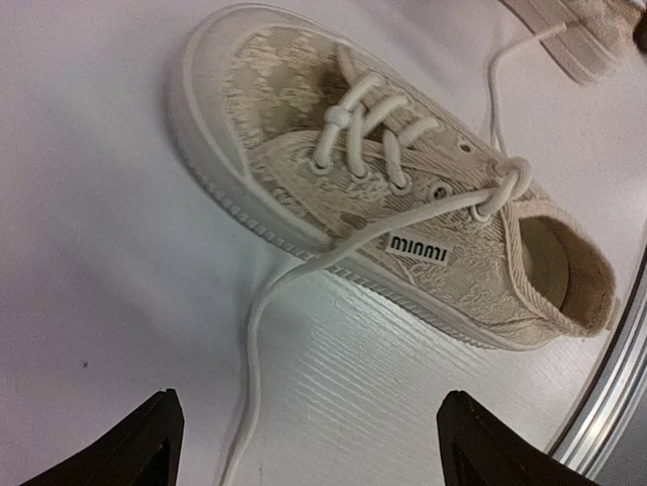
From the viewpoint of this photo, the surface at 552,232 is 0.143 m away.
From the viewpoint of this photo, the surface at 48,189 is 0.155 m away.
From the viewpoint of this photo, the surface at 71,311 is 0.155 m away.
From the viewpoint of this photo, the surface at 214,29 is 0.123 m away.
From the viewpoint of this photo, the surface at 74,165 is 0.158 m away.
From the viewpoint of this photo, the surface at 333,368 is 0.179 m away.
